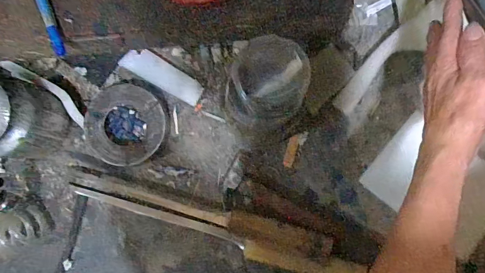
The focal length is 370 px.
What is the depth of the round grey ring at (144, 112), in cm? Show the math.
Opposite edges: (125, 82), (125, 166)
Actual span ≈ 11.7 cm
Span in the image = 166 - 82 = 84 px
Depth = focal length * actual span / span in the image = 370 * 11.7 / 84 = 51.5 cm
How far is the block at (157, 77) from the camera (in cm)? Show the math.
Opposite edges: (126, 53), (201, 95)
Actual span ≈ 12.2 cm
Span in the image = sqrt((201 - 126)^2 + (95 - 53)^2) = 86 px
Depth = focal length * actual span / span in the image = 370 * 12.2 / 86 = 52.5 cm
